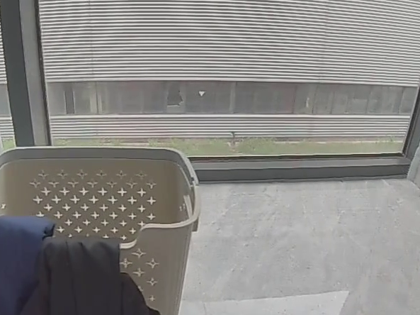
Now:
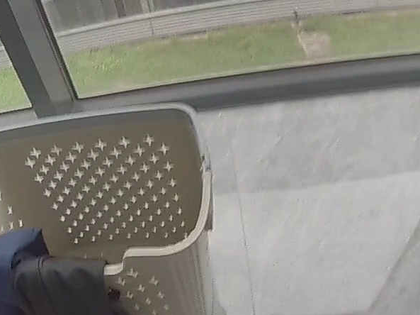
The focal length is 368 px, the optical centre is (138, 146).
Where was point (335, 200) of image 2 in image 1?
[273, 257]
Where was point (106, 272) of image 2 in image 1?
[121, 246]
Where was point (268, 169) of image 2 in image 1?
[218, 232]
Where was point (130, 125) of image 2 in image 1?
[128, 160]
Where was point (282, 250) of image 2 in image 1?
[231, 290]
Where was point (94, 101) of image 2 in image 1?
hidden
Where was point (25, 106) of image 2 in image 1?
[3, 156]
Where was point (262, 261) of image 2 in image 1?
[214, 297]
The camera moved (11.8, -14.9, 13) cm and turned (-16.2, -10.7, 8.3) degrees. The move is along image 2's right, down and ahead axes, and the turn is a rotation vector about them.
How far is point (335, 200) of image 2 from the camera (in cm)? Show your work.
Same point in image 1: (273, 257)
Lens distortion: too large to triangulate
Depth by eye ≈ 75.0 cm
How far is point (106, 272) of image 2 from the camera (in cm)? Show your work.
Same point in image 1: (121, 246)
Lens distortion: small
With the camera's turn undone = (121, 246) rotated by (16.2, 10.7, -8.3) degrees = (197, 137)
Shift in y = 137 − 272 = -135 px
Pixels from centre = 137 − 146 = -9 px
Depth = (focal length × move down − pixels from centre × move ahead) ÷ shift = (368 × (-14.9) − (-9) × 13) ÷ (-135) = (-5483.2 − (-117)) ÷ (-135) = -5366.2 ÷ (-135) = 39.7 cm
